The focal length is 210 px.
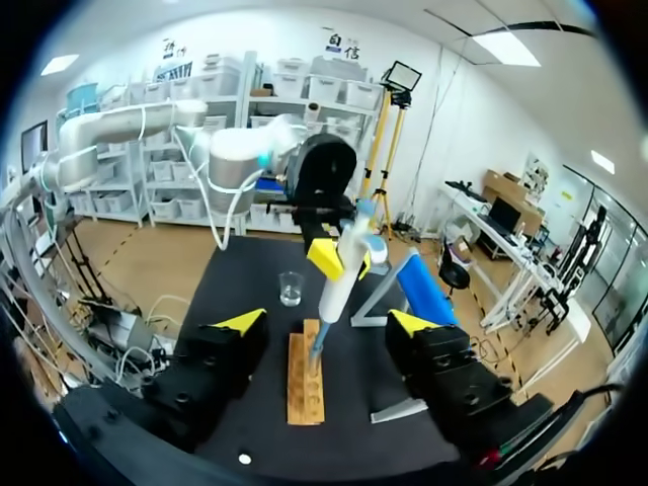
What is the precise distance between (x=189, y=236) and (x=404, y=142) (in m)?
2.65

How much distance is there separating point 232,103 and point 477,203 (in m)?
2.79

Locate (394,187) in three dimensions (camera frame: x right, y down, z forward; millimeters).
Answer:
(841, -616, 2587)

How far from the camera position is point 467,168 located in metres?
2.51

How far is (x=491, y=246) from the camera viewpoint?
8.275 ft

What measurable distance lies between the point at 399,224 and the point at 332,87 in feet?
6.43

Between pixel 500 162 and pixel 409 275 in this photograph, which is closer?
pixel 409 275

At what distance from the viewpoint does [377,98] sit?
1.53m

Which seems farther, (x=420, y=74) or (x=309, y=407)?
(x=420, y=74)

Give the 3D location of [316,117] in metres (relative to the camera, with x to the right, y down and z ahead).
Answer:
(-0.093, -0.929, 1.499)

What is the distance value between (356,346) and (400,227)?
8.211 feet

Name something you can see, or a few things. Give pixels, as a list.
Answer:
- rack [304,380]

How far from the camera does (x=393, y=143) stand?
186.3 cm

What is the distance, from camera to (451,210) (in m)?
2.63

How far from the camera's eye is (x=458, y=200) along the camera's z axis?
1976 millimetres

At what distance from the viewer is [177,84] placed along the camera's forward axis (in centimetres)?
122.0

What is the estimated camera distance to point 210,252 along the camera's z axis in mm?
1805

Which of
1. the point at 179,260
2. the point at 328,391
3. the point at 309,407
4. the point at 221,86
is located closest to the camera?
the point at 309,407
